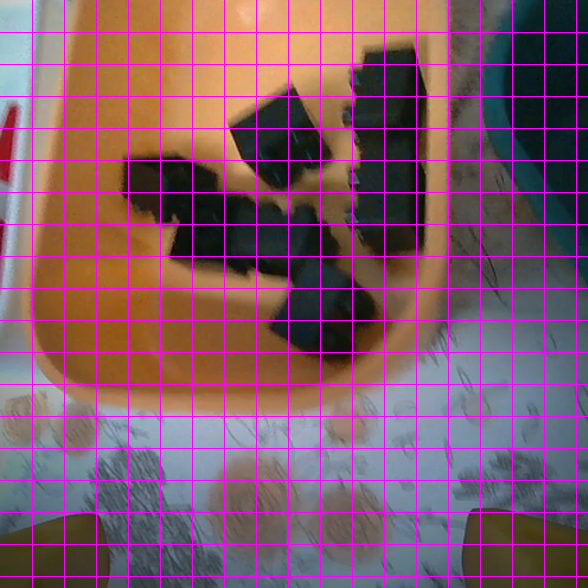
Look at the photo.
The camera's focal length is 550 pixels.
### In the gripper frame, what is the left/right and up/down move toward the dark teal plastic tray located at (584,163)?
Shift 10.9 centimetres to the right and 4.4 centimetres up.

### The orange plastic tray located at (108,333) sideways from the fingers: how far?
About 7.4 centimetres to the left.

